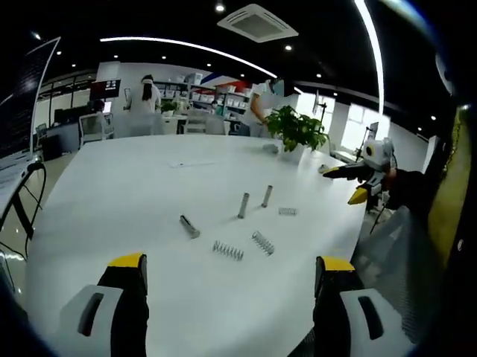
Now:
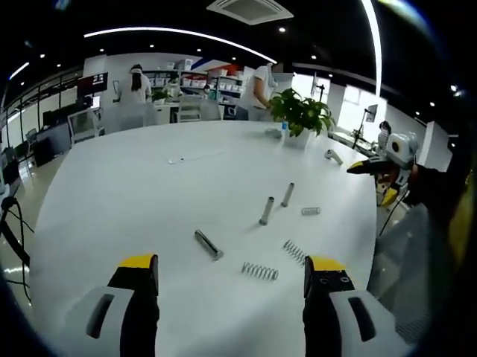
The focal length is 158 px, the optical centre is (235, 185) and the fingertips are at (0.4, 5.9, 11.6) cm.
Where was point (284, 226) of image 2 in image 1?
[260, 221]
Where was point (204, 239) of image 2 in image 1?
[187, 222]
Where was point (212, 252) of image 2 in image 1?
[190, 231]
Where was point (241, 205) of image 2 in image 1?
[224, 202]
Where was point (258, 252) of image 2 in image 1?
[231, 237]
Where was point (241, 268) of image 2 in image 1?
[212, 245]
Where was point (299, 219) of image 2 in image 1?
[276, 218]
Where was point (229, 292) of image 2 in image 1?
[199, 262]
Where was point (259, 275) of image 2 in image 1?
[228, 253]
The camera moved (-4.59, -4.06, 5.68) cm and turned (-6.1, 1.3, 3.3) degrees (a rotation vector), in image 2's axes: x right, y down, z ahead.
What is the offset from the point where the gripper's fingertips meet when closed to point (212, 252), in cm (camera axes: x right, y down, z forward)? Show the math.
Same point in image 1: (190, 231)
Lens distortion: small
With the camera's turn undone = (190, 231) rotated by (6.1, -1.3, -3.3) degrees = (190, 216)
Disparity in y = 216 - 252 = -36 px
Pixels from centre = 216 - 185 = 31 px
Depth = (focal length * move down - pixels from centre * move ahead) / disparity = (158 * (-4.06) - 31 * 5.68) / (-36) = (-641.48 - 176.08) / (-36) = -817.56 / (-36) = 22.7 cm
Right of the camera ~ -3.6 cm
Down from the camera ~ 10.3 cm
Offset = (right, down, depth) - fingertips = (-3.6, 10.3, 22.7) - (0.4, 5.9, 11.6) = (-4.0, 4.4, 11.1) cm
Between the fingers? no
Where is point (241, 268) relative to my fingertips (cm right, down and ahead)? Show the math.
Same point in image 1: (212, 245)
Lens distortion: too large to triangulate
Estimated depth ~ 20.7 cm
Right of the camera ~ 0.9 cm
Down from the camera ~ 12.0 cm
Offset = (right, down, depth) - fingertips = (0.9, 12.0, 20.7) - (0.4, 5.9, 11.6) = (0.5, 6.1, 9.1) cm
Between the fingers? no
